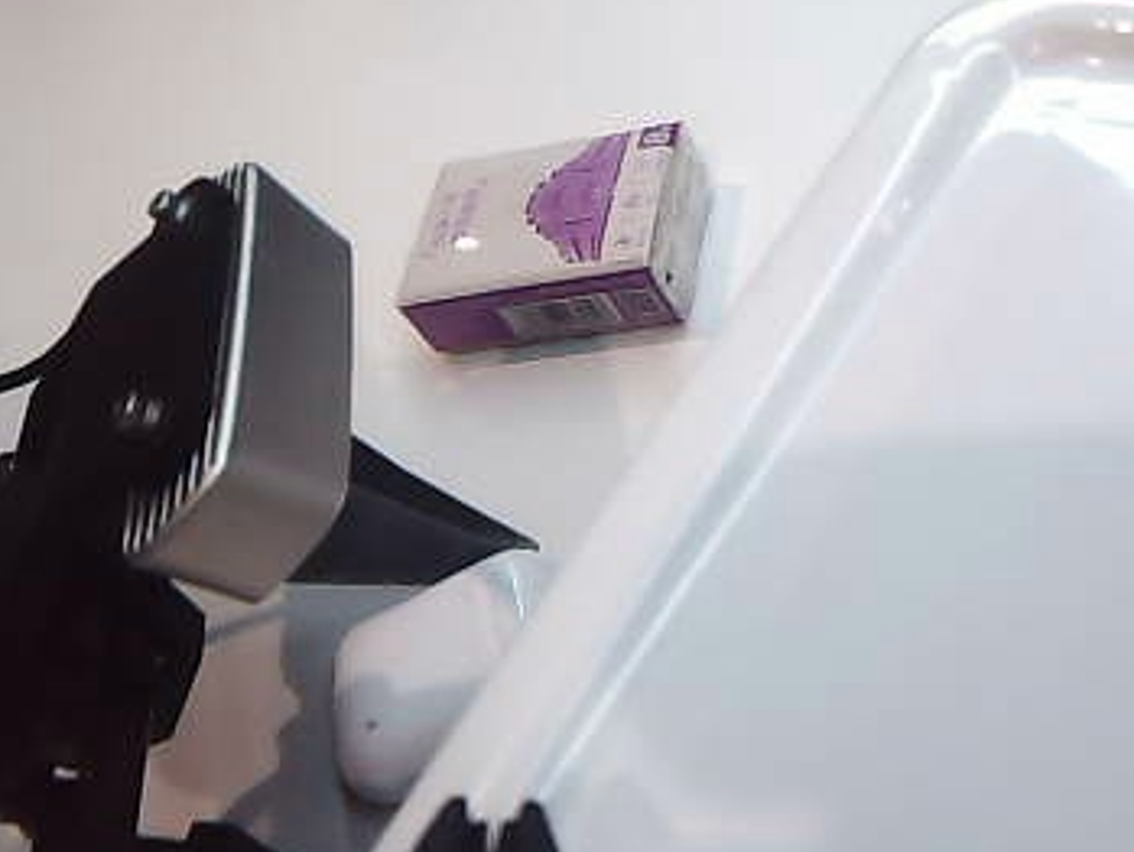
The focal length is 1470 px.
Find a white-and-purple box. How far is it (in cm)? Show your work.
Pixel: (576, 235)
Endpoints: (411, 260), (707, 217)
Size in the image = √((707 - 411)² + (260 - 217)²) = 299 px
Physical size ≈ 8.1 cm
Depth = focal length × physical size / size in the image = 1470 × 8.1 / 299 = 39.8 cm
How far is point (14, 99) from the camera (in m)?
0.631
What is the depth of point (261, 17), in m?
0.594
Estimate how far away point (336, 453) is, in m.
0.221
